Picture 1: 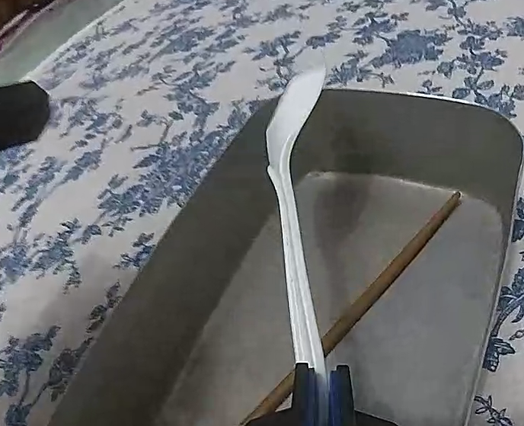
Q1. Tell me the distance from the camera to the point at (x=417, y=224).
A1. Looks like 0.213 m.

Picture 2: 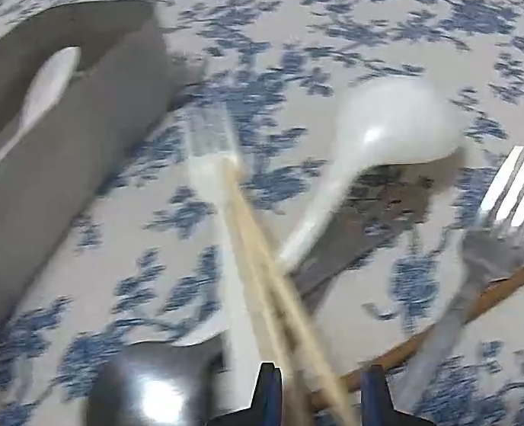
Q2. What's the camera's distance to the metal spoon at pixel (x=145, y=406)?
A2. The camera is 0.148 m from the metal spoon at pixel (x=145, y=406).

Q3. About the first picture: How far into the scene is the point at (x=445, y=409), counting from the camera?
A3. It's about 0.152 m away.

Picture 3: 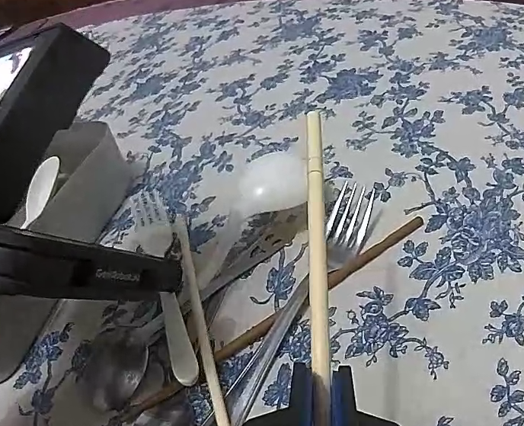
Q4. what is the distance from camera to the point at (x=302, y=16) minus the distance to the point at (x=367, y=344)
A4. Around 0.364 m, I think.

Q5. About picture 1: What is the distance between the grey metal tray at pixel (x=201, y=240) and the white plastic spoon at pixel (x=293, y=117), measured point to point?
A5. That's roughly 0.066 m.

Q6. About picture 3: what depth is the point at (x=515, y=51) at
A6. About 0.428 m from the camera.

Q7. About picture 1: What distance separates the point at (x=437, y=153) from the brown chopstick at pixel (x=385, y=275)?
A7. Close to 0.065 m.

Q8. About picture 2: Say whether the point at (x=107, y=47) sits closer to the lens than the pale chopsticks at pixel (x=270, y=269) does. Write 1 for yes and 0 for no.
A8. 0

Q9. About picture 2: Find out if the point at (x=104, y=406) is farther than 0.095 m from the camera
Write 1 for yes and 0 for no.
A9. 1

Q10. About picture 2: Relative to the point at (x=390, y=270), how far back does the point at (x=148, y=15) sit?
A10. 0.065 m farther.

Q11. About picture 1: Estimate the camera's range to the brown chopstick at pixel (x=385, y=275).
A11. Around 0.198 m.

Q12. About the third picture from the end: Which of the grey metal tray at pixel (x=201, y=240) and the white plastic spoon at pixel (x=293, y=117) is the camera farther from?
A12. The grey metal tray is the more distant one.

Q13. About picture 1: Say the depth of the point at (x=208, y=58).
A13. The camera is 0.407 m from the point at (x=208, y=58).

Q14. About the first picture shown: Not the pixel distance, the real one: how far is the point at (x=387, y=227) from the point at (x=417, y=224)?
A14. Straight line: 0.015 m.

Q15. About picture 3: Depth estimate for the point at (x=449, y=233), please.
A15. 0.268 m, roughly.

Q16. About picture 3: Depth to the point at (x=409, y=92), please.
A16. It's 0.395 m away.

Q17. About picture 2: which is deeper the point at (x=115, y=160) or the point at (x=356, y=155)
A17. The point at (x=115, y=160) is deeper.

